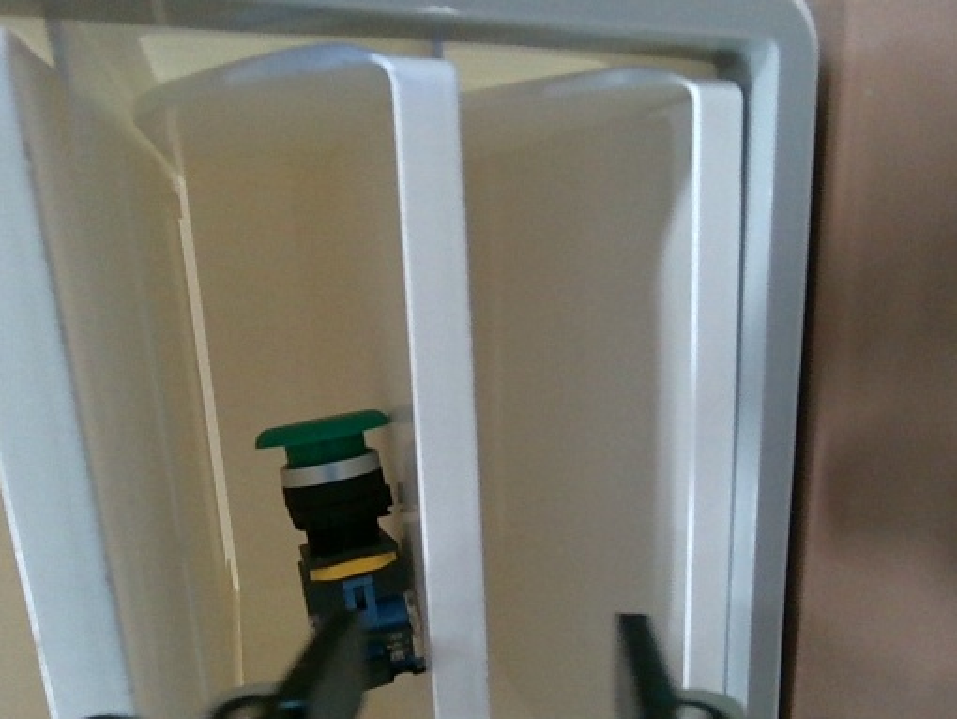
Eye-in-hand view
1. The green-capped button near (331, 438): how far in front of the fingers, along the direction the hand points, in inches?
About 1.8 inches
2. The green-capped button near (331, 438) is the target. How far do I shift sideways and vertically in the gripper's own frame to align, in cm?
Left 4.7 centimetres and up 4.7 centimetres
